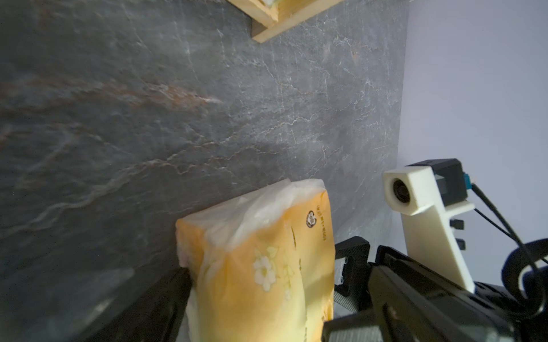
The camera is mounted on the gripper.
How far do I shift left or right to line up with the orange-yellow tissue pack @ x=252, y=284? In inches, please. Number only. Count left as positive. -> 0.4
